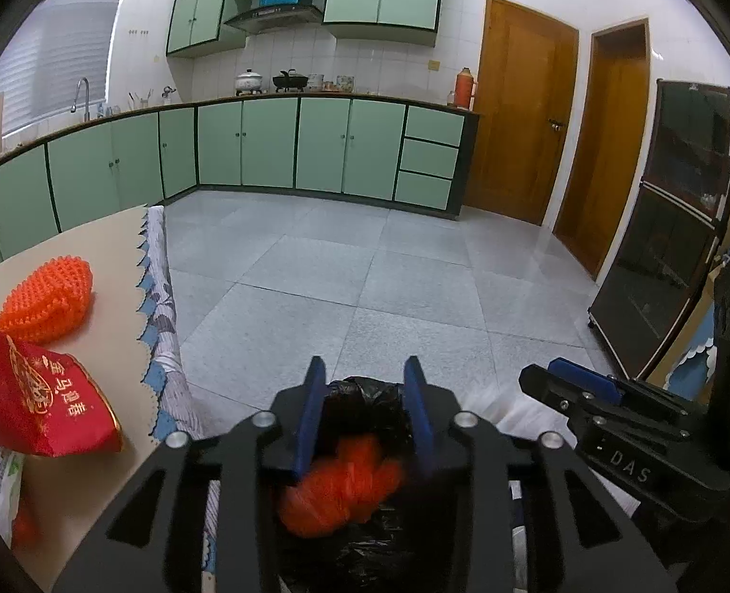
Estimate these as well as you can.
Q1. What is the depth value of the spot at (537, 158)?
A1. About 6.8 feet.

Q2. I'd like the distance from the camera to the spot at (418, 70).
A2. The spot at (418, 70) sits about 6.0 feet away.

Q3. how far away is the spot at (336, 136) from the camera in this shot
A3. 5.8 feet or so.

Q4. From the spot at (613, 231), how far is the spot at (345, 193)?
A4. roughly 6.3 feet

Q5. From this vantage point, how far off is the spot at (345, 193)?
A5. Roughly 6.5 feet.

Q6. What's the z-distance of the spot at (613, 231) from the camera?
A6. Estimated at 4.7 feet.

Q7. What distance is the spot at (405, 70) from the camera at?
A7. I'd estimate 6.0 feet.

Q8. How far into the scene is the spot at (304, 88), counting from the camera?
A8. Depth: 5.9 feet.

